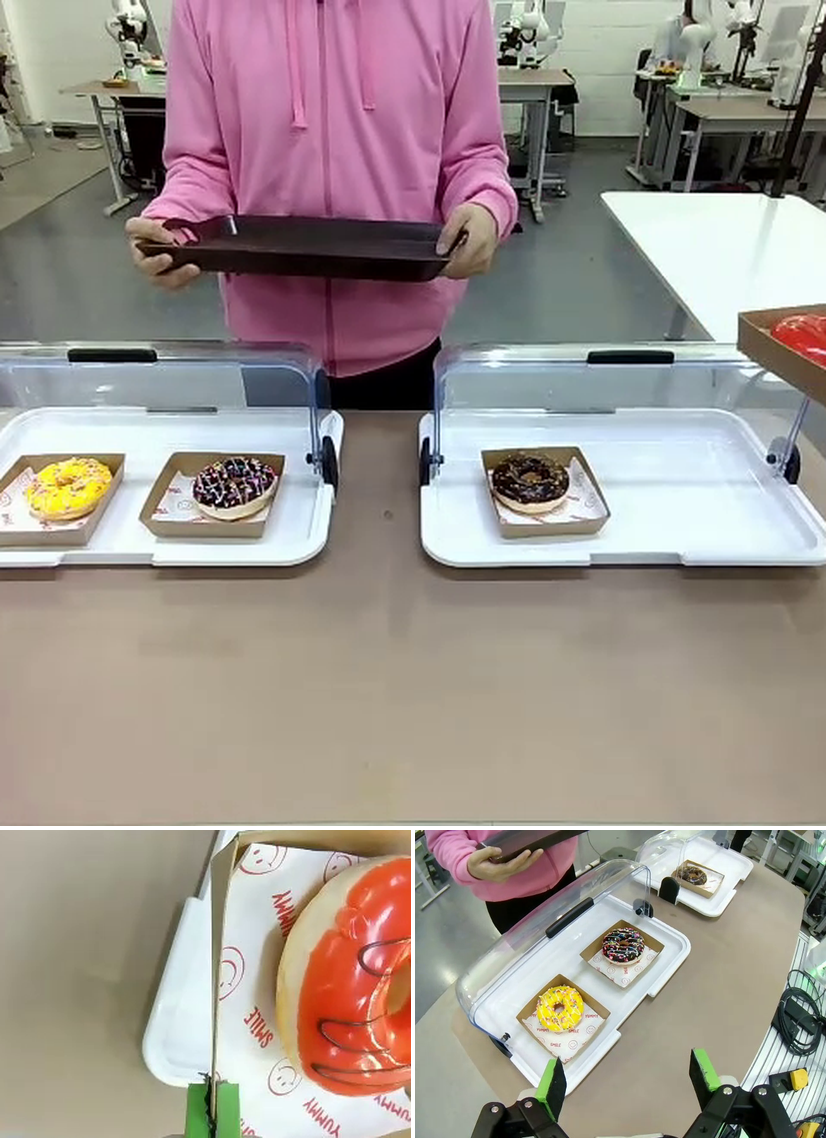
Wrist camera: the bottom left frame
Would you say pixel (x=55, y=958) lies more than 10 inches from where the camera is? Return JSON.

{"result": true}

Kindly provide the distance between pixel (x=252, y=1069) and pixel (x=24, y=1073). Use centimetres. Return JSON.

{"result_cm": 28.6}

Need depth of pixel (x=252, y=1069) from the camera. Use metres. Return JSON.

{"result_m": 0.179}

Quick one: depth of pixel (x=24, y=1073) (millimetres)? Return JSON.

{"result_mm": 389}

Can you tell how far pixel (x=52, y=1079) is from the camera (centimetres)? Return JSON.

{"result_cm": 40.3}

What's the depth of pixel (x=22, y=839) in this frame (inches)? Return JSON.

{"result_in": 13.9}

